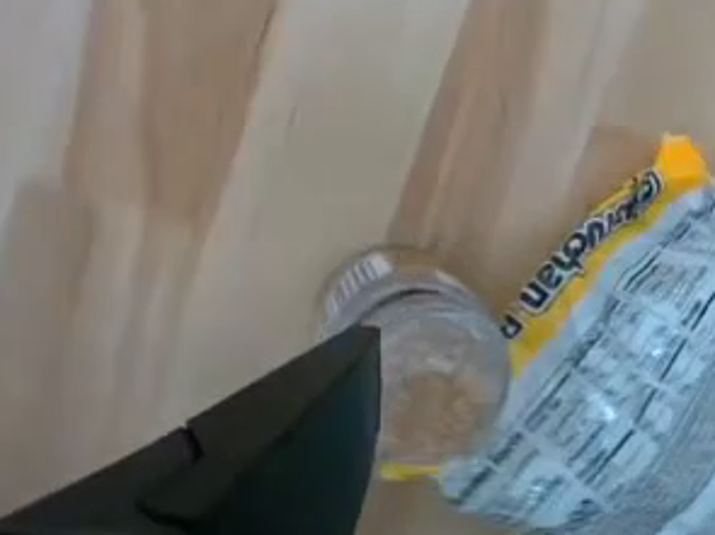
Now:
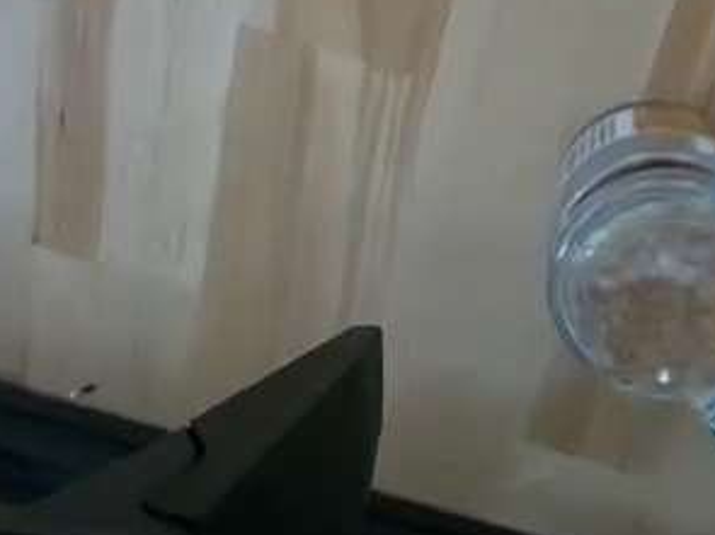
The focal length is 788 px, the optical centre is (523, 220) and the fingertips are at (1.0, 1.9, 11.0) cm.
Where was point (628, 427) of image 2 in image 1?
[374, 518]
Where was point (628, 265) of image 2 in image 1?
[406, 364]
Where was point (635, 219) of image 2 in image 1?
[410, 329]
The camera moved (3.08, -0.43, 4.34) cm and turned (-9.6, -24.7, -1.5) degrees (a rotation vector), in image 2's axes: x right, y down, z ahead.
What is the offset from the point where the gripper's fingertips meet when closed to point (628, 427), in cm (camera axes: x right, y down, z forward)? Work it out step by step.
Same point in image 1: (374, 518)
Lens distortion: small
Corrected for the turn = (374, 518) rotated by (9.6, 24.7, 1.5) degrees = (713, 376)
Disparity in x = 713 - 628 = 85 px
Pixels from centre = 713 - 523 = 190 px
Depth = (focal length * move right - pixels from centre * move ahead) / disparity = (788 * 3.08 - 190 * 4.34) / 85 = (2427.04 - 824.6) / 85 = 1602.44 / 85 = 18.9 cm
Right of the camera = (x - centre x) * depth / focal length = (628 - 523) * 18.9 / 788 = 2.5 cm
Down from the camera = (y - centre y) * depth / focal length = (427 - 220) * 18.9 / 788 = 5.0 cm
From the fingertips = (right, down, depth) - fingertips = (2.5, 5.0, 18.9) - (1.0, 1.9, 11.0) = (1.5, 3.1, 7.9) cm
Would the fingertips close on that exact spot? no
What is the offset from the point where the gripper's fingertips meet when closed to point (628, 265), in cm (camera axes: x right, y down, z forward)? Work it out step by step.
Same point in image 1: (406, 364)
Lens distortion: small
Corrected for the turn = (406, 364) rotated by (9.6, 24.7, 1.5) degrees = (751, 232)
Disparity in x = 751 - 628 = 123 px
Pixels from centre = 751 - 523 = 228 px
Depth = (focal length * move right - pixels from centre * move ahead) / disparity = (788 * 3.08 - 228 * 4.34) / 123 = (2427.04 - 989.52) / 123 = 1437.52 / 123 = 11.7 cm
Right of the camera = (x - centre x) * depth / focal length = (628 - 523) * 11.7 / 788 = 1.6 cm
Down from the camera = (y - centre y) * depth / focal length = (265 - 220) * 11.7 / 788 = 0.7 cm
From the fingertips = (right, down, depth) - fingertips = (1.6, 0.7, 11.7) - (1.0, 1.9, 11.0) = (0.6, -1.2, 0.7) cm
Would the fingertips close on that exact spot? maybe
